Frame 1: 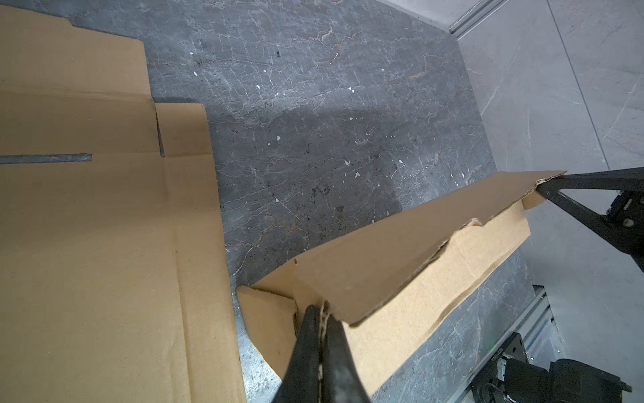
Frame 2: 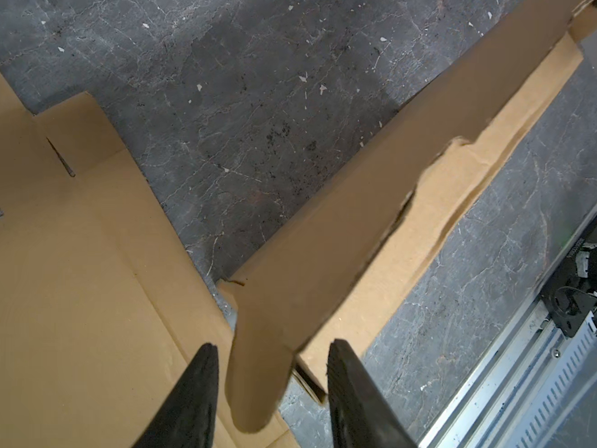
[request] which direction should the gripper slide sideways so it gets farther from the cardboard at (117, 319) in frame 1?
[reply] right
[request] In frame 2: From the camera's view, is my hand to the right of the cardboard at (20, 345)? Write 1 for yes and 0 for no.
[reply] 1
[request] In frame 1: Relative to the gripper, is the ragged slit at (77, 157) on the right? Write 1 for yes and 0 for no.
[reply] 0
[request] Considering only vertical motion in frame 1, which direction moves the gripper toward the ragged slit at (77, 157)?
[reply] up
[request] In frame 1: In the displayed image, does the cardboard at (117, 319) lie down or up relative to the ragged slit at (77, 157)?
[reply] down
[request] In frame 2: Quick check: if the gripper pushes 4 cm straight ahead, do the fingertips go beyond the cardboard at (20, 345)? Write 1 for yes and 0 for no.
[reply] 0
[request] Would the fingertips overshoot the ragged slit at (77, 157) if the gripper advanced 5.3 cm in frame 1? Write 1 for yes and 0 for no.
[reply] 0
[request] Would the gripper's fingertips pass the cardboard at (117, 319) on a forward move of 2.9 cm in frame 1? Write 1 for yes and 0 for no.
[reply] 0
